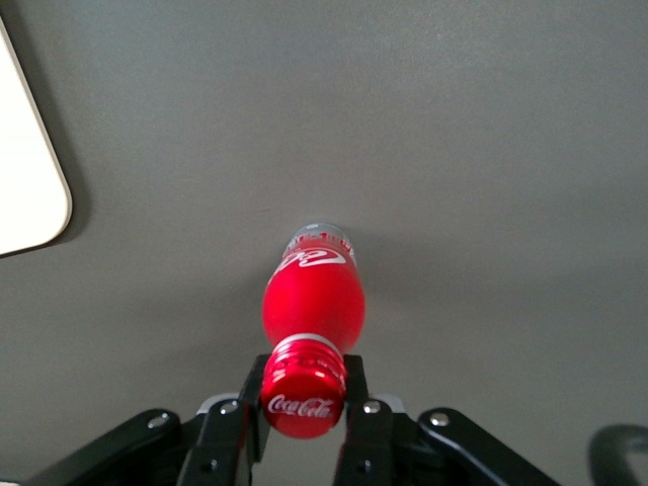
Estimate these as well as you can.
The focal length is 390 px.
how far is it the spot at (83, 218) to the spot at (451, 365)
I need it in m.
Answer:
0.303 meters.
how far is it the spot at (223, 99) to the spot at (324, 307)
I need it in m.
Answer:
0.176 meters.
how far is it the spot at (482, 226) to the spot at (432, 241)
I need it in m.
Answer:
0.038 meters.
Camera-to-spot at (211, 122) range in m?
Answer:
0.269 meters.
